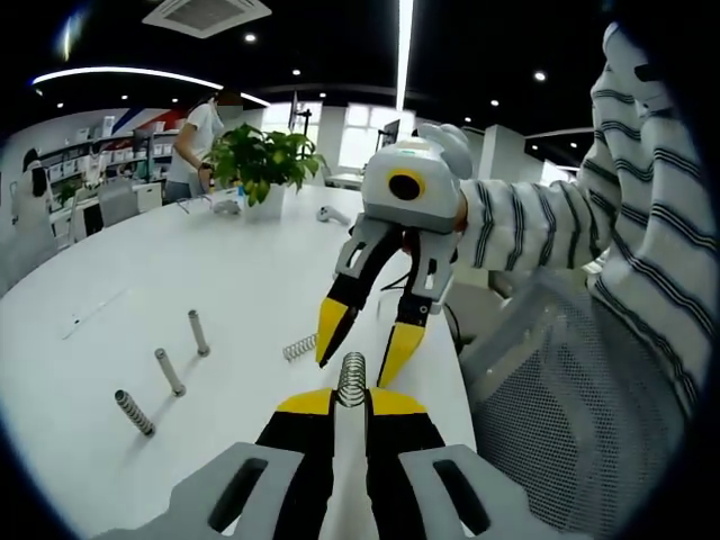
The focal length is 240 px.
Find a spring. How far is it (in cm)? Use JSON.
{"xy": [354, 377], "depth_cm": 12.6}
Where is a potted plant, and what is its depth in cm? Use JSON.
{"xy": [261, 169], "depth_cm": 62.2}
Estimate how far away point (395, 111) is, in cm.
448.7
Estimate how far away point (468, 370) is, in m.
0.279
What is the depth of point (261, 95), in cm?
400.0
